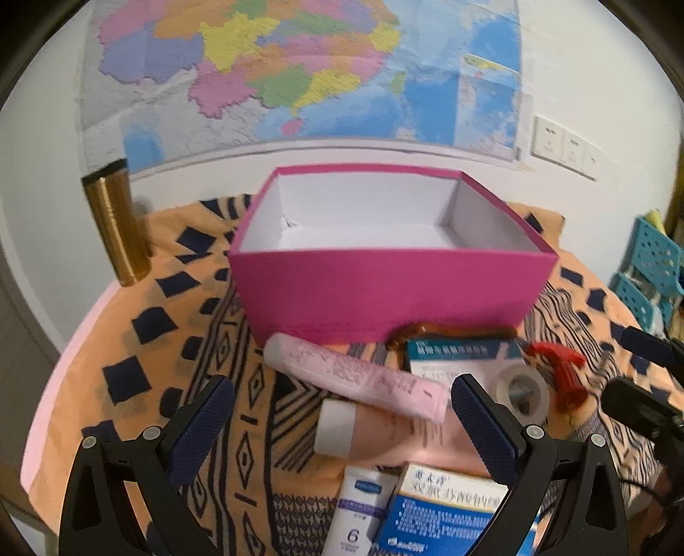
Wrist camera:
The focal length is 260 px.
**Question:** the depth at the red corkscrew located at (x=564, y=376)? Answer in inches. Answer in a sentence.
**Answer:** I'd estimate 7.2 inches.

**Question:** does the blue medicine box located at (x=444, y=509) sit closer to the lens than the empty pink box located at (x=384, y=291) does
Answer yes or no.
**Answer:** yes

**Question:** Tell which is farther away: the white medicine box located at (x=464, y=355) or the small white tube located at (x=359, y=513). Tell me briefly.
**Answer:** the white medicine box

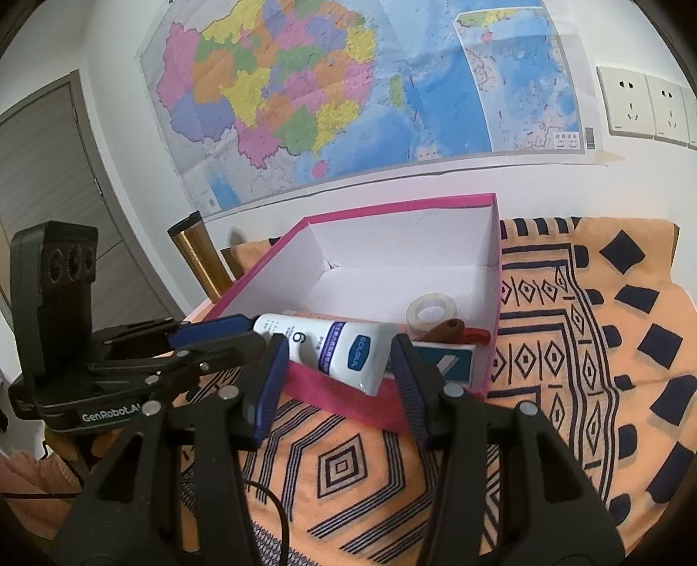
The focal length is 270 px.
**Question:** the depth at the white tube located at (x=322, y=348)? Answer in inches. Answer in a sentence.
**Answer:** I'd estimate 5.3 inches.

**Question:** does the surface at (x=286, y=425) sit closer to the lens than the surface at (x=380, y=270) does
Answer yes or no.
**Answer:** yes

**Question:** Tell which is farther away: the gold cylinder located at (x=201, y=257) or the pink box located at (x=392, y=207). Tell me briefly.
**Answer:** the gold cylinder

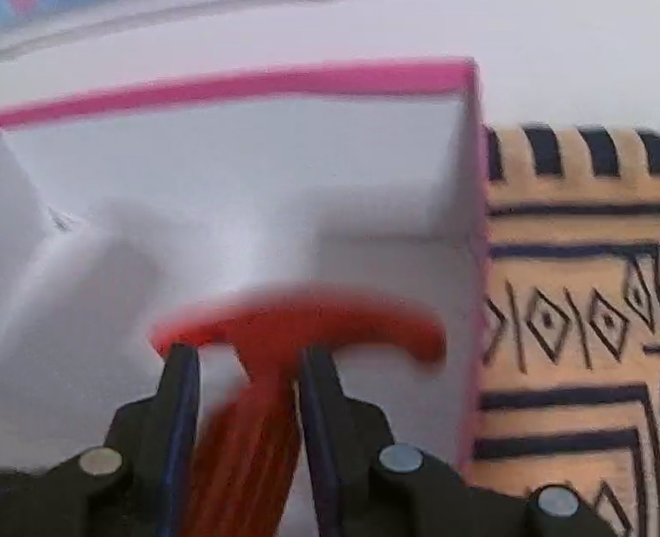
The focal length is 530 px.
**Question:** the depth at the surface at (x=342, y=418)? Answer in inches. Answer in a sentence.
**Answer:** I'd estimate 3.7 inches.

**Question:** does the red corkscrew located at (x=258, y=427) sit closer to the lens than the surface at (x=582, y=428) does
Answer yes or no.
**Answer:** yes

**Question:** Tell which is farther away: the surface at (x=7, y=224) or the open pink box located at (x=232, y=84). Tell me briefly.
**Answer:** the surface at (x=7, y=224)

